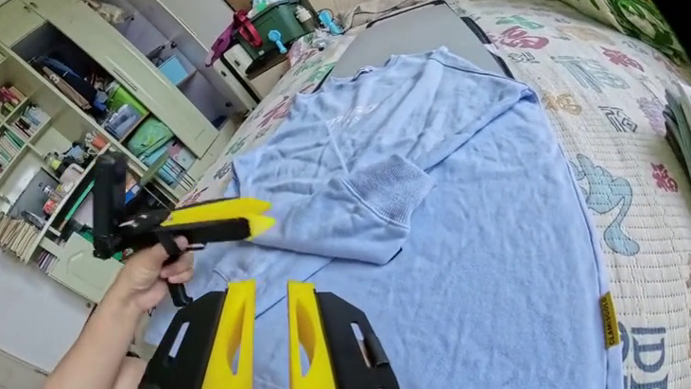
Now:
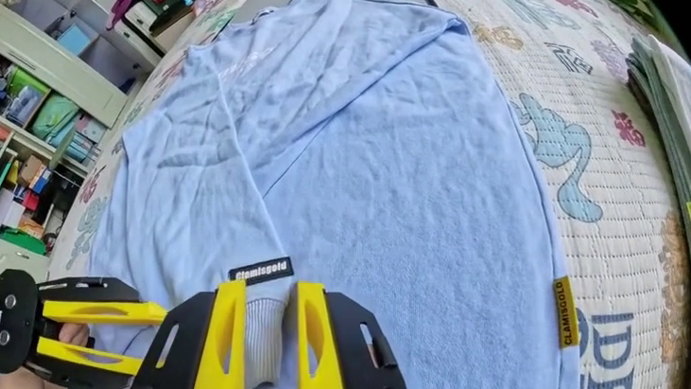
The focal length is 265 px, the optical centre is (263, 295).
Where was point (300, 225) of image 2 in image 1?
[405, 248]
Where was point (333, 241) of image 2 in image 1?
[432, 261]
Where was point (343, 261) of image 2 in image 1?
[441, 276]
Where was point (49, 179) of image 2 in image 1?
[137, 194]
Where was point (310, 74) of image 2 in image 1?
[412, 131]
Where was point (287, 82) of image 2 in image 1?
[393, 136]
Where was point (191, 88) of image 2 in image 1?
[300, 130]
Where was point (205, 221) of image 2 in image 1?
[323, 237]
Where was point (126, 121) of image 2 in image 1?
[228, 152]
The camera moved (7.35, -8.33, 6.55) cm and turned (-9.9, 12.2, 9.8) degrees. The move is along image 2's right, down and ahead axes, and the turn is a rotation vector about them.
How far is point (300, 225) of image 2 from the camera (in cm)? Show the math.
Same point in image 1: (405, 248)
Lens distortion: too large to triangulate
Depth ≈ 33.4 cm
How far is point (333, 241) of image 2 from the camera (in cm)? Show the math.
Same point in image 1: (432, 261)
Lens distortion: too large to triangulate
Depth ≈ 30.4 cm
